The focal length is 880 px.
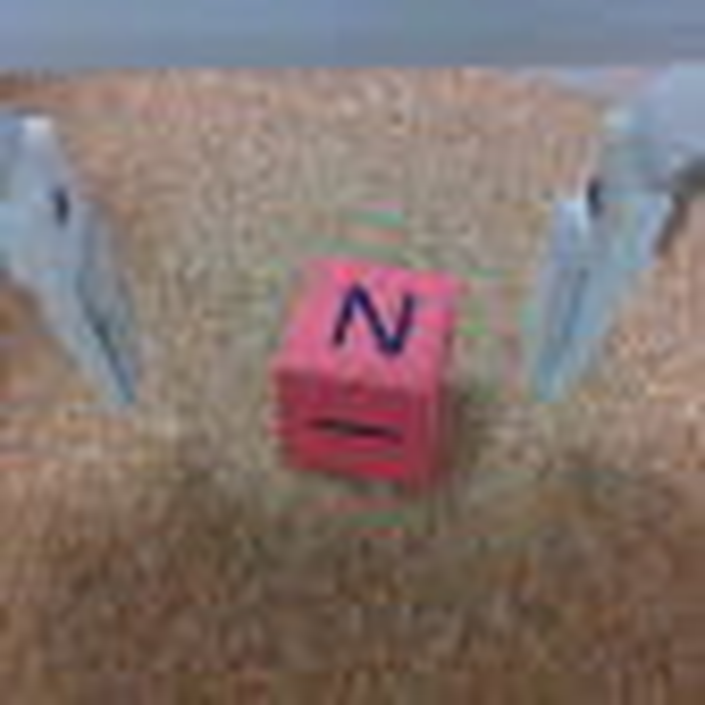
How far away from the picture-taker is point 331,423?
0.193m

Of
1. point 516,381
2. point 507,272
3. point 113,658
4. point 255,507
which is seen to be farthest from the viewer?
point 507,272

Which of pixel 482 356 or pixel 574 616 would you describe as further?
pixel 482 356

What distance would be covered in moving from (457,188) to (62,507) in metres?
0.149

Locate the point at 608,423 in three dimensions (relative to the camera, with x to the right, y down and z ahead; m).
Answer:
(0.060, 0.017, 0.214)

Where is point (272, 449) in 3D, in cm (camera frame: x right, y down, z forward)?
(-2.1, 2.2, 20.7)

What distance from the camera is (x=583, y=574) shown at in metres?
0.188

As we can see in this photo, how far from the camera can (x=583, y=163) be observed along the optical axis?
28.3 centimetres

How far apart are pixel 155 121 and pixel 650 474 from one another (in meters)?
0.191

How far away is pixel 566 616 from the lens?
0.595 ft

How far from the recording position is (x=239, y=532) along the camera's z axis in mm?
193

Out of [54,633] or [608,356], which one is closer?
[54,633]

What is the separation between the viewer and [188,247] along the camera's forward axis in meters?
0.252

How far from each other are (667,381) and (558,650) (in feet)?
0.261

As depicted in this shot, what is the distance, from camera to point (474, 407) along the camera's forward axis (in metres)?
0.217

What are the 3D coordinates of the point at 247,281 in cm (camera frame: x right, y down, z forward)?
(-3.1, -2.0, 24.4)

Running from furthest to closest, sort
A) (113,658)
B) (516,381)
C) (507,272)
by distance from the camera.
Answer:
(507,272) → (516,381) → (113,658)

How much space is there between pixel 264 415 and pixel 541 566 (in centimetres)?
7.3

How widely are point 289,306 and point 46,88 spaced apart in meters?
0.133

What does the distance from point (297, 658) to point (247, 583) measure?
0.77 inches

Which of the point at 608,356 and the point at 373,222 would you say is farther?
the point at 373,222

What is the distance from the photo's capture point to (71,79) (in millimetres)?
306

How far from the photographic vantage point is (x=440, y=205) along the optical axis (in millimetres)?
267
